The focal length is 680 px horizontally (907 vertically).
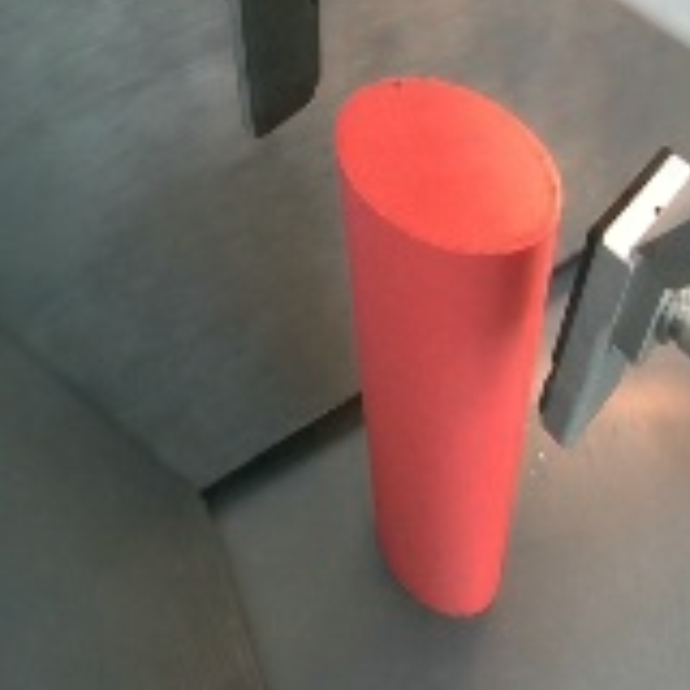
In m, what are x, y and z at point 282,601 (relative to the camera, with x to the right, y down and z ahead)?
(-0.024, 0.075, 0.262)

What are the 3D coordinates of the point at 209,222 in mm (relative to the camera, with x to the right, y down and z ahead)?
(-54, -37, 272)

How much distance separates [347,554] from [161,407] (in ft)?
0.281

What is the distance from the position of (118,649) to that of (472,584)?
118mm

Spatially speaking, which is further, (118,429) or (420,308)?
(118,429)

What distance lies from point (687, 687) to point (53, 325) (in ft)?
0.831

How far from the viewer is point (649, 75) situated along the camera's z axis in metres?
0.319

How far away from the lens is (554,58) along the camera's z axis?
1.002ft

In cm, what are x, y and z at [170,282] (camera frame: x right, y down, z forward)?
(-6.9, -1.8, 26.9)

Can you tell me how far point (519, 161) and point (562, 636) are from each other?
0.513 feet

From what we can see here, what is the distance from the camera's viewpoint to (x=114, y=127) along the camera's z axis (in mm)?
263

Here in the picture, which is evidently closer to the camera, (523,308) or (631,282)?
(631,282)

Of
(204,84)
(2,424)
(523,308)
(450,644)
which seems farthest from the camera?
(204,84)

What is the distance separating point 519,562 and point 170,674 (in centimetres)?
13.2

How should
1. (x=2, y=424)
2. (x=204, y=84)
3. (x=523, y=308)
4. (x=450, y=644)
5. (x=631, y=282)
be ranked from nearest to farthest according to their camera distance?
(x=631, y=282) → (x=523, y=308) → (x=2, y=424) → (x=450, y=644) → (x=204, y=84)

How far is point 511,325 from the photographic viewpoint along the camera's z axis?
148 mm

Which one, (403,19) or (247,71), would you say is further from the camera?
(403,19)

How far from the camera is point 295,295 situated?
28.1 cm

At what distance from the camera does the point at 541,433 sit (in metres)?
0.284

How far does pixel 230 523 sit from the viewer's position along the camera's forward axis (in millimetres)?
279

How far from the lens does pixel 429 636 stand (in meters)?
0.250

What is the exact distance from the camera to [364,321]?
0.173m

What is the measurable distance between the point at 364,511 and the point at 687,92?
0.220 meters
